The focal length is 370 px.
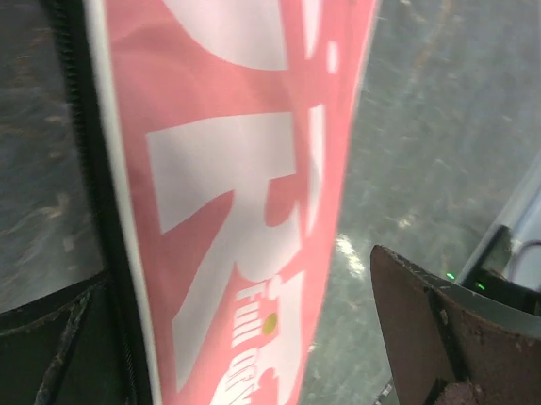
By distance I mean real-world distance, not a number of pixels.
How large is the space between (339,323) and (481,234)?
0.260m

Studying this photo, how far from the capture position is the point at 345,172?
0.937 feet

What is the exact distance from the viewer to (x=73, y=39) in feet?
0.512

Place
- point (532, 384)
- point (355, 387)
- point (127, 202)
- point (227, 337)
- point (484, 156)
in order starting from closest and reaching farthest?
1. point (532, 384)
2. point (127, 202)
3. point (227, 337)
4. point (355, 387)
5. point (484, 156)

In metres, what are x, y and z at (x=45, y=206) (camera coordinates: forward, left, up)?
(0.166, 0.103, -0.002)

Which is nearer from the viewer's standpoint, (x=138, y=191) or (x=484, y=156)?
(x=138, y=191)

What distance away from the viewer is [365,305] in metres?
0.342

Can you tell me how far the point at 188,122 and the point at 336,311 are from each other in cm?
22.3

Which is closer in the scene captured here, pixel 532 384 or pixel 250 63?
pixel 532 384

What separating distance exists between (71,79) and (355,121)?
0.193 metres

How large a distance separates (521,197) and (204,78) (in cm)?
53.4

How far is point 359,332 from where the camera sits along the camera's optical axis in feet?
1.134

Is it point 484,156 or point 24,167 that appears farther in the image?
point 484,156

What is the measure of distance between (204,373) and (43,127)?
0.129 m

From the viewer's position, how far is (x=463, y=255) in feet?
1.466

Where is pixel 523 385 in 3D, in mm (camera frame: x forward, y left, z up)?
(63, -44, -32)

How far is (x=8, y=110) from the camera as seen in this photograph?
0.495 feet

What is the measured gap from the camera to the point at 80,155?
171 mm

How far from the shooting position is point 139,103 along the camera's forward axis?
0.149 m

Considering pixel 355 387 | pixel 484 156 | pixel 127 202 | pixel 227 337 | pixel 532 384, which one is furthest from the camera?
pixel 484 156

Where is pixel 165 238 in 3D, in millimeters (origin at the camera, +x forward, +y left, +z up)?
(153, 44, -15)

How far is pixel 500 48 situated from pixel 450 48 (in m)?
0.104

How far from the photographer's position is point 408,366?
4.37 inches
